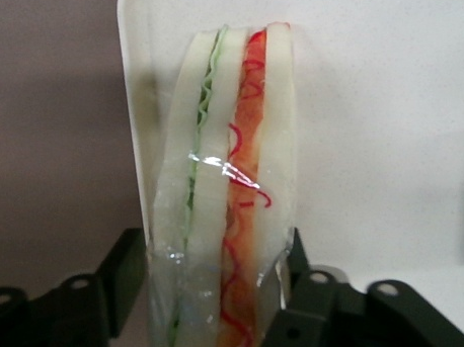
<question>what is distance of the wrapped sandwich near (x=228, y=194) to the camera
Reply in plain English.</question>
<answer>The wrapped sandwich near (x=228, y=194) sits about 14 centimetres away.</answer>
